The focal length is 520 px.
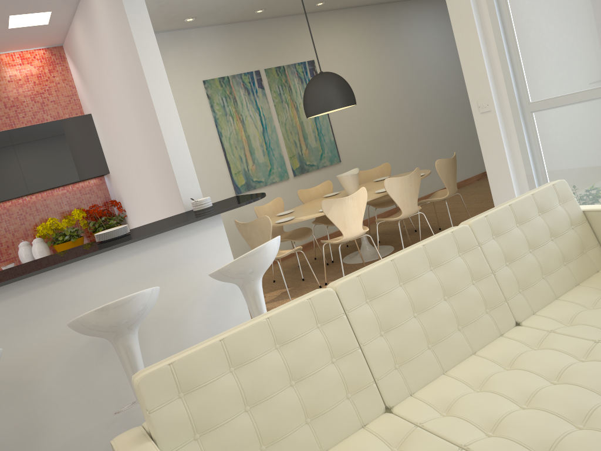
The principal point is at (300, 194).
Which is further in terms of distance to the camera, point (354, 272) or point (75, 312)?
point (75, 312)

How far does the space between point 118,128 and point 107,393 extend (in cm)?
258

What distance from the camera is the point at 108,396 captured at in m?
2.88

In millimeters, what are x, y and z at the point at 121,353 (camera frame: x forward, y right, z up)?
(2560, -880, -783)

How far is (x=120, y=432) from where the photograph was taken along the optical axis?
2904mm

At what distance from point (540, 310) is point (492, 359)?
47cm

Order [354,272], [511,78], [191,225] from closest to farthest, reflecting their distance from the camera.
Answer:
1. [354,272]
2. [191,225]
3. [511,78]

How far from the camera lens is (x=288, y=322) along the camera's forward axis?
187cm

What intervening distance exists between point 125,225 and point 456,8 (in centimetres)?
341

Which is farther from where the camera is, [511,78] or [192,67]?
[192,67]

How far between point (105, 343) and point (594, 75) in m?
3.92

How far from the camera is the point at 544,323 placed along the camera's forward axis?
2.26 meters

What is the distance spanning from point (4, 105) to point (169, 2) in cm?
204

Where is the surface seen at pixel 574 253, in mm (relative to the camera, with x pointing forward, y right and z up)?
(2608, 1374, -297)

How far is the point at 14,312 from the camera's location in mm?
2669

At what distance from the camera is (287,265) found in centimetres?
667

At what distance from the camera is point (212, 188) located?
6.53 metres

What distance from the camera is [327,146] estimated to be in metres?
7.43

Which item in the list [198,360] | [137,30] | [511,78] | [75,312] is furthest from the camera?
[511,78]

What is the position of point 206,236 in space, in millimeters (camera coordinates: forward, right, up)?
(3213, -579, -257)

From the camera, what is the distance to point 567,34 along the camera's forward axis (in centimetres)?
406

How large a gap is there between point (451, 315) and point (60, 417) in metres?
2.10

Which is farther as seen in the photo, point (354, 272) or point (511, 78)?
point (511, 78)
